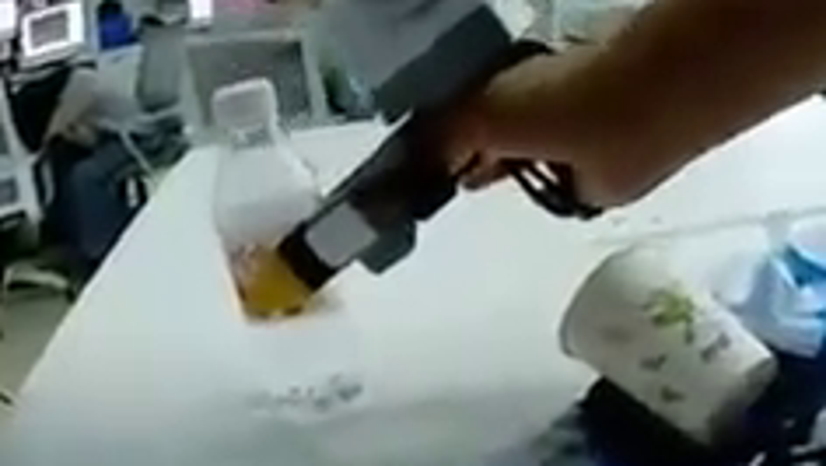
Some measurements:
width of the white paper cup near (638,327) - 5 centimetres
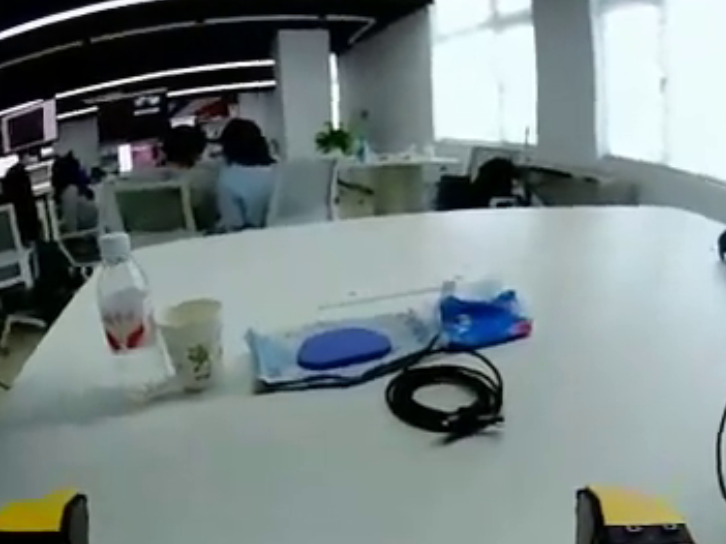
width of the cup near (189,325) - 6 centimetres
